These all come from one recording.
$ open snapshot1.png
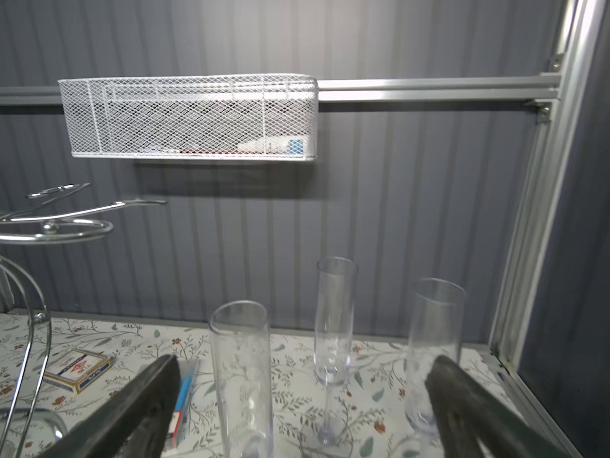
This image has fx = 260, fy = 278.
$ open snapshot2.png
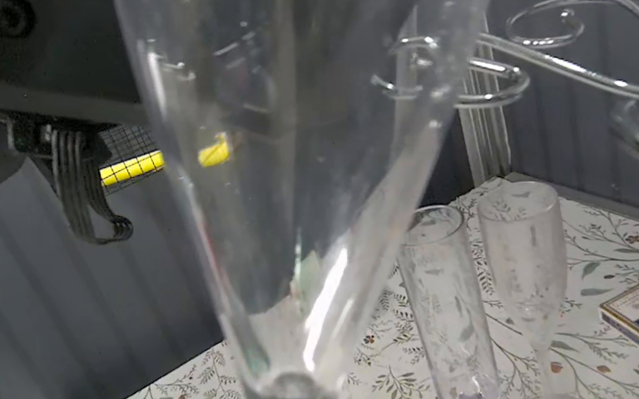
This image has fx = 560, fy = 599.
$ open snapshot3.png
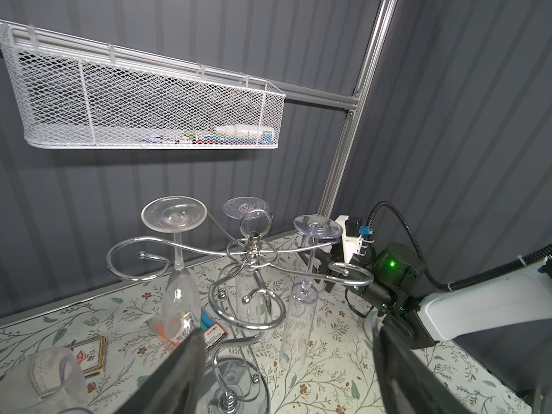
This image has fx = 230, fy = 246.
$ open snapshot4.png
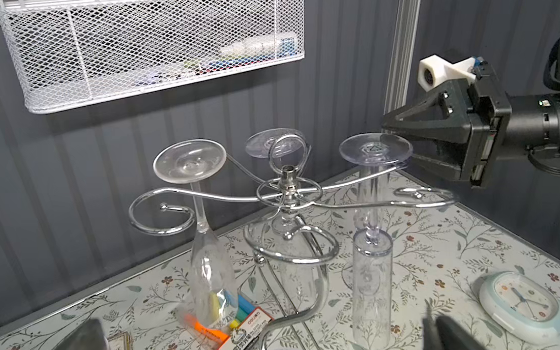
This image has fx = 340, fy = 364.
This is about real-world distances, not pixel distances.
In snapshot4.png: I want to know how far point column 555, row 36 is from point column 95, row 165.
0.820 m
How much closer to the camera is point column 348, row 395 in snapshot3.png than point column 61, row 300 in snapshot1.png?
0.214 m
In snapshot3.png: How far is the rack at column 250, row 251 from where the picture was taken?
0.250 m
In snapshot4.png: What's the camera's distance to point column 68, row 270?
0.616 m
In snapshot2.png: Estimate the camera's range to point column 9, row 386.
0.695 m
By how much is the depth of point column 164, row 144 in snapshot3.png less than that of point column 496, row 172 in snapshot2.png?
0.554 m
